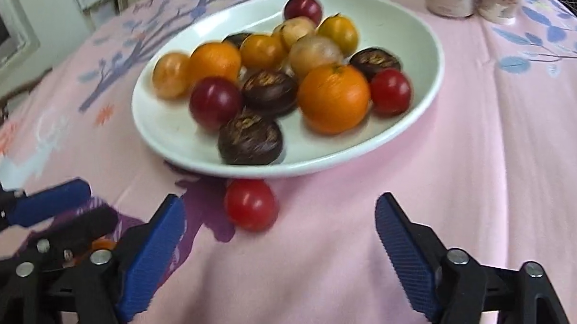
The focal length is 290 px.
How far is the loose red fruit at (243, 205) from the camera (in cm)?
15.5
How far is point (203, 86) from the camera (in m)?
0.191
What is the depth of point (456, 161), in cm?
16.0
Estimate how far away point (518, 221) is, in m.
0.117
